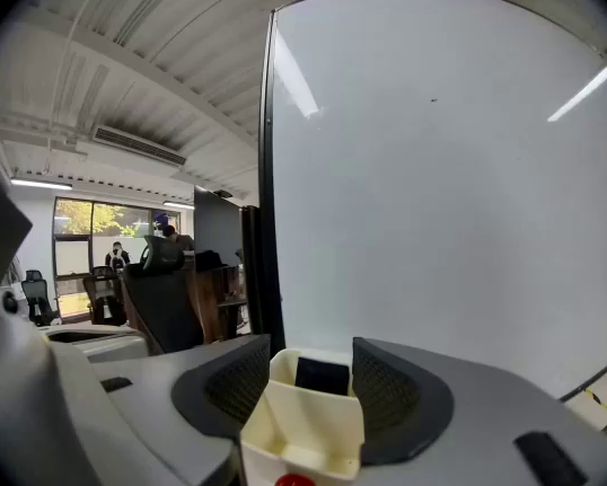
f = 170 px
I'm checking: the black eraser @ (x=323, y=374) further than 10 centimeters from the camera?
yes
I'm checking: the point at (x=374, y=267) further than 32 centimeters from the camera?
no
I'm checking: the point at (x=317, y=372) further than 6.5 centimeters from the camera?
yes
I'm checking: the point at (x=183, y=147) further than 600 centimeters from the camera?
no
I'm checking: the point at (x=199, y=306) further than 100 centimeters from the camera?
yes
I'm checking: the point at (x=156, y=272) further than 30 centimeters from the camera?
yes
